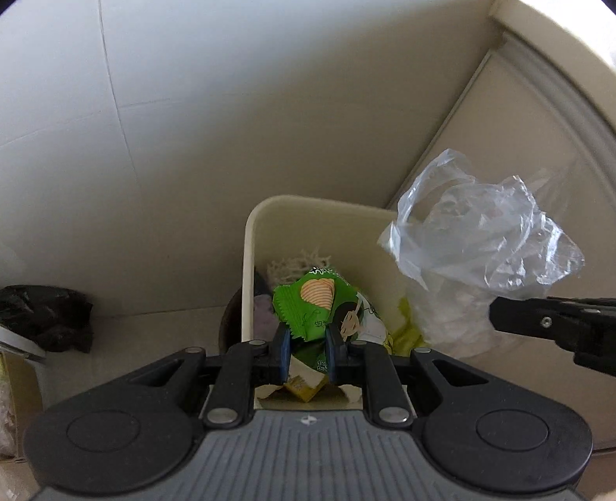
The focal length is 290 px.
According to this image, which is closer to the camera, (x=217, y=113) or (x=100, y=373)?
(x=217, y=113)

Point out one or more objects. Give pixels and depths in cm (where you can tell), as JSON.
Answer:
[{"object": "green snack wrapper", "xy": [321, 305]}, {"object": "open cream trash bin", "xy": [246, 247]}, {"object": "crumpled black bag", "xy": [43, 316]}, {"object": "pale tiled floor", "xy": [150, 349], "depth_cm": 58.6}, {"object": "cream cabinet panel", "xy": [524, 125], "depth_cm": 17.9}]

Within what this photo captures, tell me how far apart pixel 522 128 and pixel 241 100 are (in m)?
0.251

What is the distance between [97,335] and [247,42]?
71.3 centimetres

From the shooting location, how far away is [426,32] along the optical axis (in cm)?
18.5

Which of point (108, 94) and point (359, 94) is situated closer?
point (108, 94)

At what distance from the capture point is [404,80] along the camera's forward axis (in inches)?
9.11

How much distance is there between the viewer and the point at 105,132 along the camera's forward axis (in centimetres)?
20.4

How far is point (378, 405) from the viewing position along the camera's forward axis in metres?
0.063

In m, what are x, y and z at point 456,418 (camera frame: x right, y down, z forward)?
(0.036, 0.040, 0.053)

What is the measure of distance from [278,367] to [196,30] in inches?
9.03

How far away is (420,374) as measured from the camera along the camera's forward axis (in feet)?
0.260

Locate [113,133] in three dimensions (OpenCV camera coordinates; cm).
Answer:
(-18.3, -11.3, 20.8)

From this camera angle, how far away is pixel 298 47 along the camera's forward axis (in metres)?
0.191

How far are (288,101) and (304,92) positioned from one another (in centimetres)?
1.8

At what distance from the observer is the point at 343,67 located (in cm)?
21.5

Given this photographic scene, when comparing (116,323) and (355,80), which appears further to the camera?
(116,323)

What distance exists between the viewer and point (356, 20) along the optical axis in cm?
17.5
